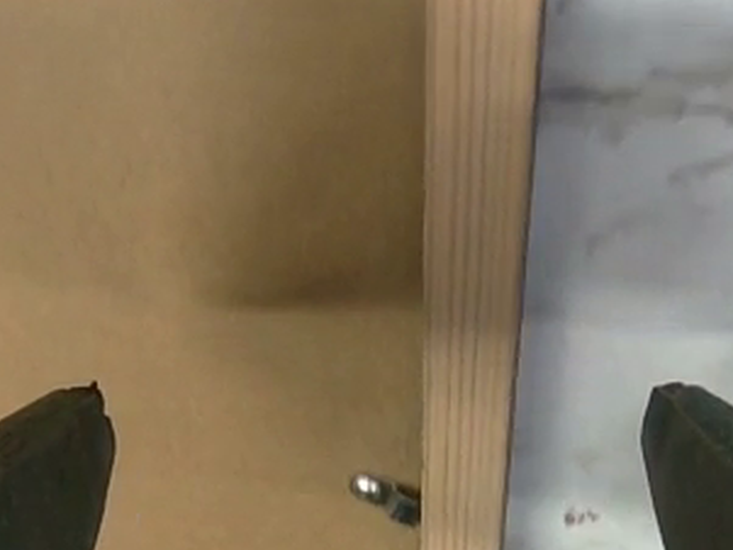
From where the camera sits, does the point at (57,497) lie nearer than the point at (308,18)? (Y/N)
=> Y.
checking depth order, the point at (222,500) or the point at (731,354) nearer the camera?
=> The point at (731,354).
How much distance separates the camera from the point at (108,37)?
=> 16.0 cm.
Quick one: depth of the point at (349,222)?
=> 16.6 cm.
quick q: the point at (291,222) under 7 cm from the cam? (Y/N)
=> N.
